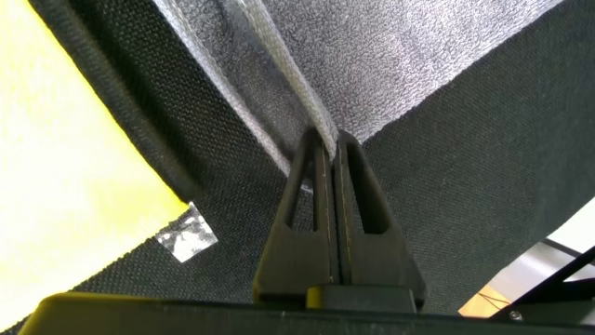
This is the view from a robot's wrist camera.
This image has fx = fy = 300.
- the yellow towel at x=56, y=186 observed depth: 89 mm
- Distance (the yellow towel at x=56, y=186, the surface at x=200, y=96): 52 mm
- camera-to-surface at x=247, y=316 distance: 55 mm
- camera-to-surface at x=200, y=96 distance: 104 mm
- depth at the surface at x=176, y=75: 99 mm
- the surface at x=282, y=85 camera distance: 121 mm
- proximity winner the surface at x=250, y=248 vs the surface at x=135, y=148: the surface at x=135, y=148
